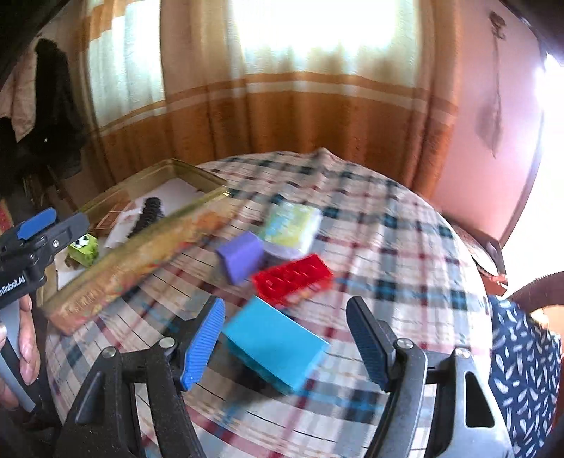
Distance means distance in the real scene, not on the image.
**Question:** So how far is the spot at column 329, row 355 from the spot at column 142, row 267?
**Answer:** 0.203m

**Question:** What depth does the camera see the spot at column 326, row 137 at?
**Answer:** 0.601m

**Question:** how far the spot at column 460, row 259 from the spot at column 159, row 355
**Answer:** 0.285m

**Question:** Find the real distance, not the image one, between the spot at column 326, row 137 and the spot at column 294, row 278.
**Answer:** 0.561m

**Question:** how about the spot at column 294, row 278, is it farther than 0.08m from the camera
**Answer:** yes

